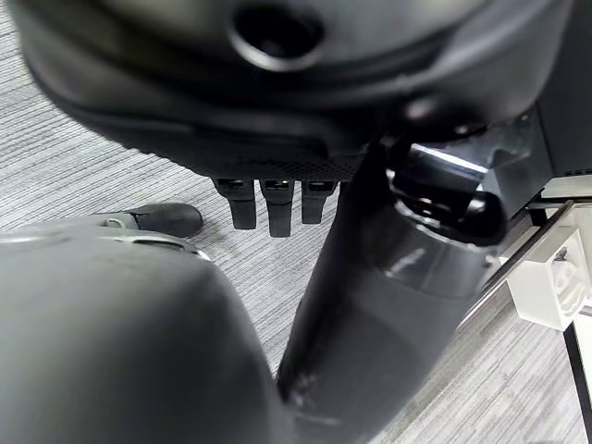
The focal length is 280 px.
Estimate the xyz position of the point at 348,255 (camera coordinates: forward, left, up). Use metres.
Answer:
(0.066, -0.009, -0.005)

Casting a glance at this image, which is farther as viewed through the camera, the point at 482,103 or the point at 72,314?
the point at 72,314

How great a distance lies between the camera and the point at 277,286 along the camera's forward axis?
65.5 centimetres

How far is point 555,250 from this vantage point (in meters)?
0.82

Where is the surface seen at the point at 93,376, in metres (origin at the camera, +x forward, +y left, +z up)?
(0.099, 0.075, -0.050)

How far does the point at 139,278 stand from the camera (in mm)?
150

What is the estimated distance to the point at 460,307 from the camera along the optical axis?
6.3 cm

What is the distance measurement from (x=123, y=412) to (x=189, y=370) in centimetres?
2.5

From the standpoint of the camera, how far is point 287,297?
26.21 inches

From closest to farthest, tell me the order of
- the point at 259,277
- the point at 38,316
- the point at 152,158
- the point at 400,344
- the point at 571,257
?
the point at 400,344 → the point at 38,316 → the point at 152,158 → the point at 259,277 → the point at 571,257

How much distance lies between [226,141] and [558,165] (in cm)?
100.1

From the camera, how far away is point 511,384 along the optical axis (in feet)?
3.35

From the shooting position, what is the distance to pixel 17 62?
44.5 cm

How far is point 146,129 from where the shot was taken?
5.9 cm

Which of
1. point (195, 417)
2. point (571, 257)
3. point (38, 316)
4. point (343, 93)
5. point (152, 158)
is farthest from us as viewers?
point (571, 257)

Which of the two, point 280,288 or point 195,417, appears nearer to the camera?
point 195,417

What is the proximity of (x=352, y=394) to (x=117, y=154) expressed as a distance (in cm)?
59.3

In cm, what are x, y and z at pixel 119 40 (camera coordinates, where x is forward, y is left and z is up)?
(4.2, 2.8, 2.9)

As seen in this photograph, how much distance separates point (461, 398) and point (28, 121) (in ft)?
4.22

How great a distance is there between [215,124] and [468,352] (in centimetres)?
110.0

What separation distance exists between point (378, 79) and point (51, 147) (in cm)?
62.8

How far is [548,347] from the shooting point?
3.604 ft

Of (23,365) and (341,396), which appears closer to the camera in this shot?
(341,396)
